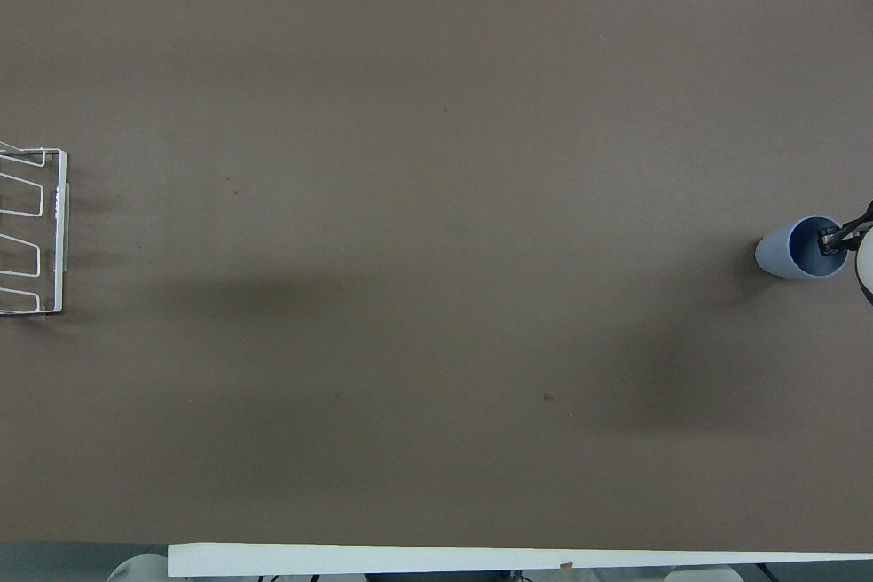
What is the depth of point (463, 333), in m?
0.844
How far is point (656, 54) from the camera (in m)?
0.883
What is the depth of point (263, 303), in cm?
84.7
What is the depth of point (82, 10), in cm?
88.3
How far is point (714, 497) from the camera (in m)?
0.822
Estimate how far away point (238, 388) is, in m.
0.839
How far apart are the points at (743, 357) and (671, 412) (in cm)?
12.7
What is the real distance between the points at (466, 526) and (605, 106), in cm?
62.2
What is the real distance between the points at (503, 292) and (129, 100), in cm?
60.4
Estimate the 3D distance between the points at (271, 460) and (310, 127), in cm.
47.0
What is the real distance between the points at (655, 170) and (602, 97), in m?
0.131
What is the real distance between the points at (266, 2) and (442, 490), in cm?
73.8
